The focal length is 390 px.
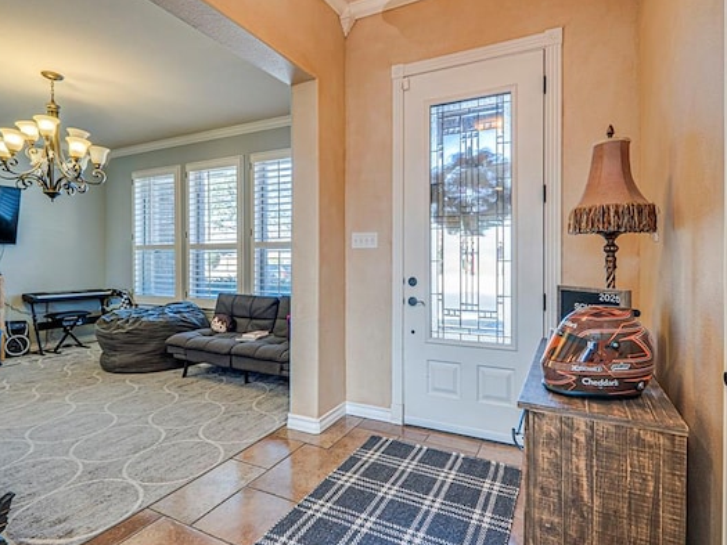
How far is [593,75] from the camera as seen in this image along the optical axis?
2165 mm

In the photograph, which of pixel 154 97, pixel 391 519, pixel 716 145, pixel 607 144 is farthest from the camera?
pixel 154 97

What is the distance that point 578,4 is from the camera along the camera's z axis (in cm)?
220

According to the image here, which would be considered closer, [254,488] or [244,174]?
[254,488]

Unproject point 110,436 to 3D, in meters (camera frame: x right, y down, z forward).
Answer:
(-1.71, 1.11, 2.76)

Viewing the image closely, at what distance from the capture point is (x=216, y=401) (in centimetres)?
340

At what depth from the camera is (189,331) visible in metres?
4.57

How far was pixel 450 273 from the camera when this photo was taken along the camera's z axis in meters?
2.60

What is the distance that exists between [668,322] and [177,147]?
19.7 feet

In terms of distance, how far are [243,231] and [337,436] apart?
3.23 meters

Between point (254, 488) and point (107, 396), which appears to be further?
point (107, 396)

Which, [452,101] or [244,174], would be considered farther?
[244,174]

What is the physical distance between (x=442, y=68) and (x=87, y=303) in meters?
6.19

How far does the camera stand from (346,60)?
294 cm

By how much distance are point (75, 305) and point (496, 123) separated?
640 centimetres

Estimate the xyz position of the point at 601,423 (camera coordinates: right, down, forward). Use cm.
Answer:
(65, 41, 102)

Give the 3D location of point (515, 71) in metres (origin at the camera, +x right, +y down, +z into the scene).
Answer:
(0.96, -1.27, 2.36)

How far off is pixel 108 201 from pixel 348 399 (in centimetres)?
562

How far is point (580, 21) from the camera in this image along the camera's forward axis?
2.19 m

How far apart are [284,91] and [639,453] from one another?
4125 mm

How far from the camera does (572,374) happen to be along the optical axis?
3.78ft

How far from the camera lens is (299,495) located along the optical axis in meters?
2.01

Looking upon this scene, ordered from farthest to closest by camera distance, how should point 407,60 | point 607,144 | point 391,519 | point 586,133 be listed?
point 407,60 → point 586,133 → point 391,519 → point 607,144
